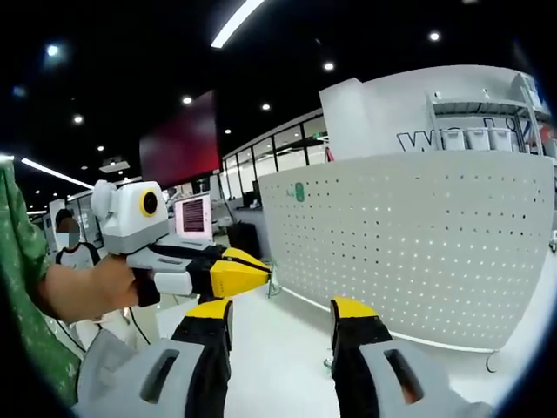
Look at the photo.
Prompt: I'd like the distance from the camera to the point at x=204, y=197. Use meters.
Response: 0.809

Prompt: is the point at x=294, y=246 behind the point at x=435, y=163 depth-wise
Response: yep

Prompt: What's the difference between how far the point at x=302, y=216 is and how far the point at x=402, y=161 is from the camera? Use meters.
Response: 0.204

Prompt: which one is more distant the point at x=239, y=240 or the point at x=184, y=163
Response: point at x=239, y=240

